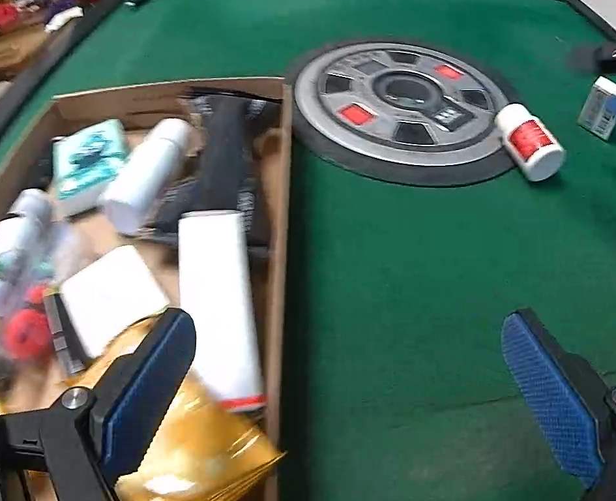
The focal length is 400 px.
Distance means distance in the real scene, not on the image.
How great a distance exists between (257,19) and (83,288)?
386 millimetres

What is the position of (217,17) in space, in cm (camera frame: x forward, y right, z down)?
(43.2, -12.1, -28.4)

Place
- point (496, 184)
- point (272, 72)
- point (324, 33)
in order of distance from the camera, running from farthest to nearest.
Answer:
point (324, 33) → point (272, 72) → point (496, 184)

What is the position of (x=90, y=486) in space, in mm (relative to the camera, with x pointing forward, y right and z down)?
(52, -37, 41)

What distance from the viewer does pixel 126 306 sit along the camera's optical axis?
0.577 feet

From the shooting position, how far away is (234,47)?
380 mm

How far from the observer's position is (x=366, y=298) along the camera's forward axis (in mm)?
214

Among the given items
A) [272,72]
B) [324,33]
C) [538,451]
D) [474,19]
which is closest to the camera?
[538,451]

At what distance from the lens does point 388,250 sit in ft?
0.761

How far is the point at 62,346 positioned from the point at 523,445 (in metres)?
0.228

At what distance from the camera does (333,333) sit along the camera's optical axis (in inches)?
7.98

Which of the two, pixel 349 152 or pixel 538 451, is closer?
pixel 538 451

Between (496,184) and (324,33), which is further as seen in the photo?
(324,33)

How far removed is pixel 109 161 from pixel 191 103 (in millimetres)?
70

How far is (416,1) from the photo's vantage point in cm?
47.0

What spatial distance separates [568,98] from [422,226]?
26.2cm

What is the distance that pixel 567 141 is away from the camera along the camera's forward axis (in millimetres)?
292

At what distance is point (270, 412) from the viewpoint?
0.145m

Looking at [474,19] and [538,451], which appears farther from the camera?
[474,19]

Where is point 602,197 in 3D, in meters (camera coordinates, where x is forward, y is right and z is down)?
(0.251, 0.230, -0.035)

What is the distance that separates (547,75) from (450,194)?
0.253 m

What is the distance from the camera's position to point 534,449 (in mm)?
158
